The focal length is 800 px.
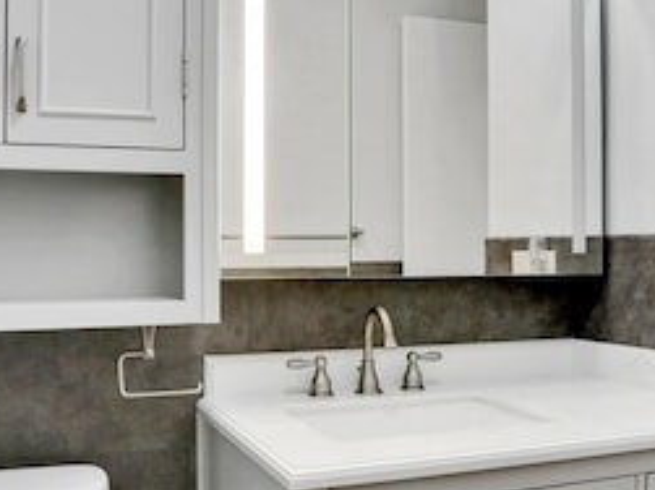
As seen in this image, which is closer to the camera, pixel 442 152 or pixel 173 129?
pixel 173 129

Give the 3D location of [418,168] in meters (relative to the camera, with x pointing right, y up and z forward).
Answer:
(0.21, 0.18, 1.83)

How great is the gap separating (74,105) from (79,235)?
0.34 m

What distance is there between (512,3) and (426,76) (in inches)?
11.5

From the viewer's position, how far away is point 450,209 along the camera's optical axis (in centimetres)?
185

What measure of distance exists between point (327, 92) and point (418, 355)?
0.64 meters

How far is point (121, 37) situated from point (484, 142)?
34.5 inches

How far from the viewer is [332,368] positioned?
180 centimetres

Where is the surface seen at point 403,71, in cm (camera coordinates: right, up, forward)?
(17, 39, 182)

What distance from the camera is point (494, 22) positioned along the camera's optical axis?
6.22 ft

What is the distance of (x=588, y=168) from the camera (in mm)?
1946

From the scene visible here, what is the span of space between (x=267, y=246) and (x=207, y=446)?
1.45 ft

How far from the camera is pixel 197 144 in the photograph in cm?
147

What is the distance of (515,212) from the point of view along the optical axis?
190 cm

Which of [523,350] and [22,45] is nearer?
[22,45]

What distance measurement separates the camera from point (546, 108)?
192 centimetres

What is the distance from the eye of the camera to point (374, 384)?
5.83 feet

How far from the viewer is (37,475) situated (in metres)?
1.48

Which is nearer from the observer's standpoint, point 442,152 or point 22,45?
point 22,45

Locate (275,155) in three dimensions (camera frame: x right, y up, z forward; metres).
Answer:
(-0.11, 0.19, 1.71)

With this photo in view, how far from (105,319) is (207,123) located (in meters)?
0.40
